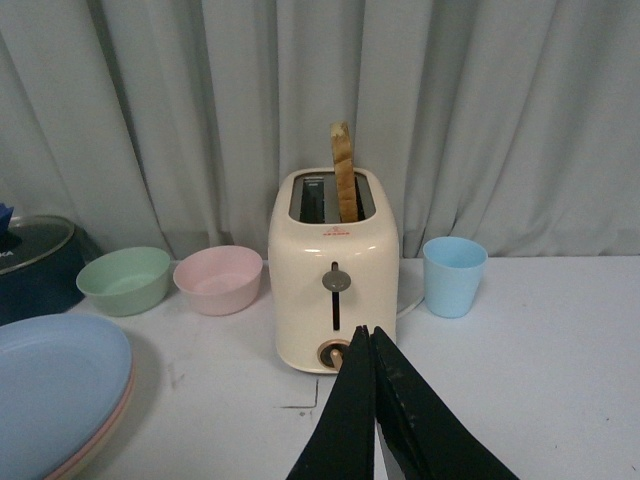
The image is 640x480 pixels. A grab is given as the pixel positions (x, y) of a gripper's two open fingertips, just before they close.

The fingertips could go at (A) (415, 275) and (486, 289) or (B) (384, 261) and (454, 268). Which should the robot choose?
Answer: A

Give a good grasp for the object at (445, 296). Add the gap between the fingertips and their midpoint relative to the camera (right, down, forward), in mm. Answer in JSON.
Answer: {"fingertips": [[414, 263], [489, 276]], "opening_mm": 90, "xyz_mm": [162, 31, 493]}

